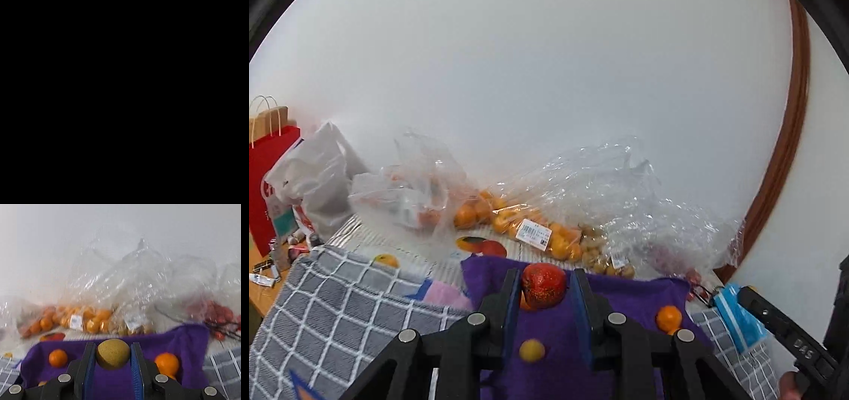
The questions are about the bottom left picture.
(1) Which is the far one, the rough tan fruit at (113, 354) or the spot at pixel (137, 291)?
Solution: the spot at pixel (137, 291)
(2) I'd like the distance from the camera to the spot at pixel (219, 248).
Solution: 14.7 inches
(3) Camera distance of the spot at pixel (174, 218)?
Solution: 14.3 inches
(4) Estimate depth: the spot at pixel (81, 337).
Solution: 16.0 inches
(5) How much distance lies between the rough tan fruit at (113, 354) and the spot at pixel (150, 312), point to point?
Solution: 9.8 inches
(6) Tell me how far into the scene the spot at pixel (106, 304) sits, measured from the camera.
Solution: 16.5 inches
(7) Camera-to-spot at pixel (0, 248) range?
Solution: 18.4 inches
